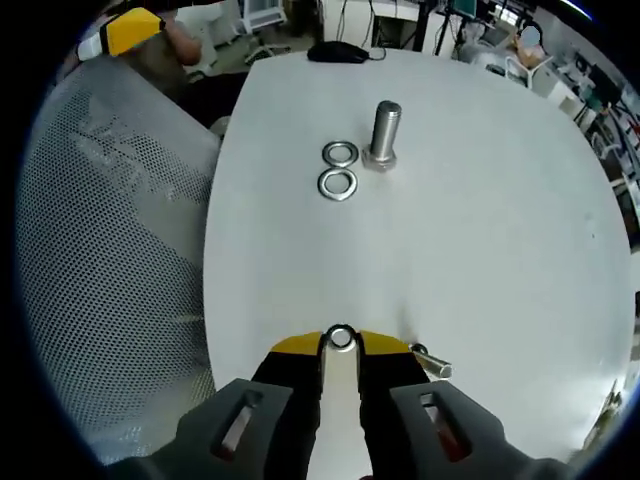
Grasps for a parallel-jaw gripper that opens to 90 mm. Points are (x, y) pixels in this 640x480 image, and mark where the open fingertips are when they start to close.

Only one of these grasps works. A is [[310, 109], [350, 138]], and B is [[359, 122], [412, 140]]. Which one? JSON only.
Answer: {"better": "B", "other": "misses"}

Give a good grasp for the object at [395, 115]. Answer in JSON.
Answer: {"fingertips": [[354, 128], [412, 141]]}

